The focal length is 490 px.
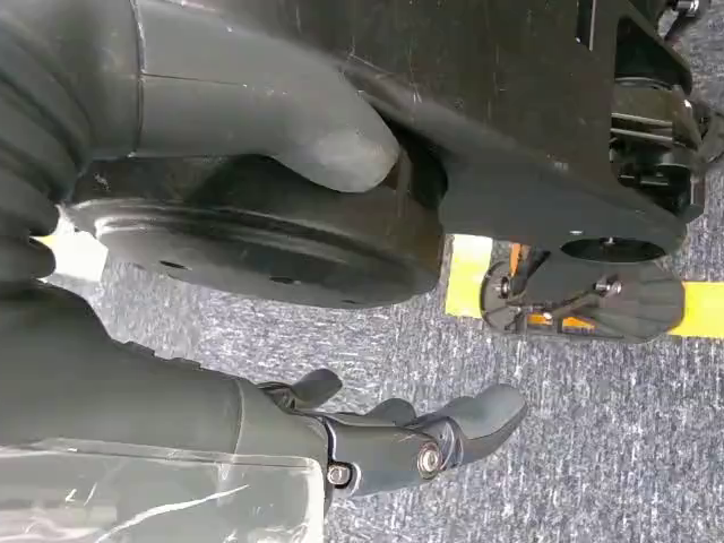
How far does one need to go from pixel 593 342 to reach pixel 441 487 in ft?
0.923

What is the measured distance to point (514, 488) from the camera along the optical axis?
23.56 inches

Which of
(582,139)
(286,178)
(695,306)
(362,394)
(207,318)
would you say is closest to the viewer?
(286,178)

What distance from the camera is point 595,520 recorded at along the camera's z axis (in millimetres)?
537

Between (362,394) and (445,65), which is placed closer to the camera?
(445,65)

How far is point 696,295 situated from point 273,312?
67.4 cm

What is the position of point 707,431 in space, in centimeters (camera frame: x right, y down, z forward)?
(36.4, 16.9, 48.9)

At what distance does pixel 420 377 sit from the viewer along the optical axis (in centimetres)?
71.3

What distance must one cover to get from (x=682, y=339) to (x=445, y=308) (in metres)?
0.302

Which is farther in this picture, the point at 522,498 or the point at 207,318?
the point at 207,318

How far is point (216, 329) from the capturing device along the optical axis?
3.331ft

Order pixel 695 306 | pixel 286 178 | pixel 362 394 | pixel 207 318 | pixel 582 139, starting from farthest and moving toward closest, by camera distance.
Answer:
pixel 207 318, pixel 362 394, pixel 695 306, pixel 582 139, pixel 286 178

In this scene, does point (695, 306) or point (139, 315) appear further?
point (139, 315)

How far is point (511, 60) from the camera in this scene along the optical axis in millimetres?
148

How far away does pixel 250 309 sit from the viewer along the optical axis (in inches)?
37.93

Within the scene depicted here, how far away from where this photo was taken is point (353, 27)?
0.122 meters

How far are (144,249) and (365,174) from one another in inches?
2.61

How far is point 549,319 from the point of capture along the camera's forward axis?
0.587 metres

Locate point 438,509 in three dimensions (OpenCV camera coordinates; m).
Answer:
(0.103, 0.322, 0.651)

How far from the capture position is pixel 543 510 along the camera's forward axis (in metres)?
0.572

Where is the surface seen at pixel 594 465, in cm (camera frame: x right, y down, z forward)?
(27.1, 22.6, 55.0)

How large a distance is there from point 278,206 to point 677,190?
0.185 meters
